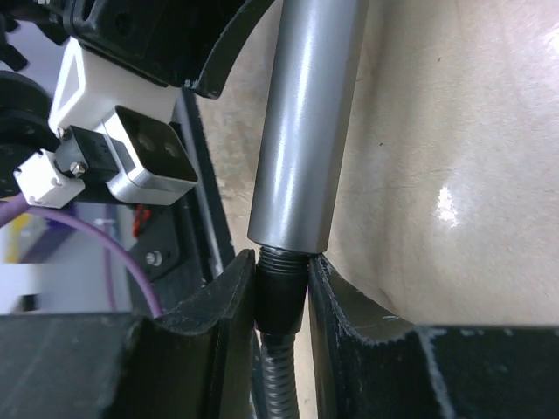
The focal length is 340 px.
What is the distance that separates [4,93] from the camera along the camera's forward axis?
0.222 metres

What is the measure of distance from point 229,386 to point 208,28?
0.155m

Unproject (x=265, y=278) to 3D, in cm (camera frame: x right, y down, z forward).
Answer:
(-0.8, 2.3, 12.6)

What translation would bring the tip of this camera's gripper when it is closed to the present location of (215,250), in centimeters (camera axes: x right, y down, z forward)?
(-5.7, 1.1, 13.2)

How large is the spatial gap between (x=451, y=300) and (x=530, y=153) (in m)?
0.065

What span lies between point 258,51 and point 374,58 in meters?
0.098

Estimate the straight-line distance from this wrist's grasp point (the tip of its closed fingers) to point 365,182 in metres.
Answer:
0.060

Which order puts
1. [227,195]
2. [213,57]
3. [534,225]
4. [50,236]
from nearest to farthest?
[534,225] → [213,57] → [227,195] → [50,236]

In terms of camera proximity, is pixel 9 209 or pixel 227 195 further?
pixel 227 195

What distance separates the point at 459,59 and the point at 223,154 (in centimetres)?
16.9

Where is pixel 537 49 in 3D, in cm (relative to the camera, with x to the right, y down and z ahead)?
(9.4, -6.2, 12.7)

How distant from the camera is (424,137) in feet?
0.508

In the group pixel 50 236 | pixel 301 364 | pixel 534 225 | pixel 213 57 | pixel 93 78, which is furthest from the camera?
pixel 50 236

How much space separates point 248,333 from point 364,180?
0.338 feet

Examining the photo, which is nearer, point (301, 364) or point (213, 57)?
point (213, 57)

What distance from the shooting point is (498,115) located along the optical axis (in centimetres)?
13.5

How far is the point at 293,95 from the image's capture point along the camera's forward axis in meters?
0.122

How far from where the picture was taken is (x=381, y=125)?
0.170m

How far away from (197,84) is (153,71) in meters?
0.021

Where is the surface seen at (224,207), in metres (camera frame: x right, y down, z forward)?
(-0.046, -0.006, 0.255)

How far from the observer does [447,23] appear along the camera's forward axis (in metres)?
0.150

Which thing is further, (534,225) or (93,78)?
(93,78)

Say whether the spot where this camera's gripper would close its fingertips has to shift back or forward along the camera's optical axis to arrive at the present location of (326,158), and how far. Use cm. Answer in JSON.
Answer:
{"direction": "back", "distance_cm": 2.5}

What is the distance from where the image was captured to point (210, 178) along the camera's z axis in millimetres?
276

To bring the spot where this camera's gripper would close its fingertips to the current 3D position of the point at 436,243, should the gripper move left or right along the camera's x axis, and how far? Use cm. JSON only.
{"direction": "right", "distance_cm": 6.7}

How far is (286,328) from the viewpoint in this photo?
127 mm

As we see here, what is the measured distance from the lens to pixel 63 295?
1.693 ft
